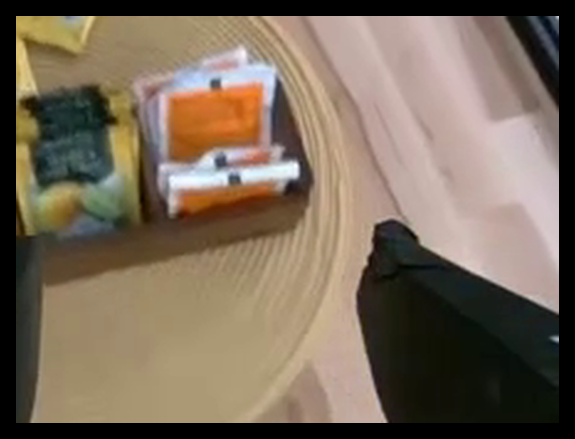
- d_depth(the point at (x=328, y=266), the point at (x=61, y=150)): 7.0 centimetres
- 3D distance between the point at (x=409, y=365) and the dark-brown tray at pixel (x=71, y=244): 34.1 centimetres
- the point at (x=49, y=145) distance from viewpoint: 41.3 centimetres
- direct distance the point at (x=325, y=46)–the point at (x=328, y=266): 15.3 centimetres
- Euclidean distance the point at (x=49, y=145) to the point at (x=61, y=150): 0.7 centimetres
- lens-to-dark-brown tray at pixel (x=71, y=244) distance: 41.4 centimetres
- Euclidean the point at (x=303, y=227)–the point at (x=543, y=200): 15.2 centimetres
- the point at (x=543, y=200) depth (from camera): 53.0 centimetres
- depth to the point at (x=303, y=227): 49.1 centimetres
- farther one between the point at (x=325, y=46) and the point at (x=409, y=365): The point at (x=325, y=46)
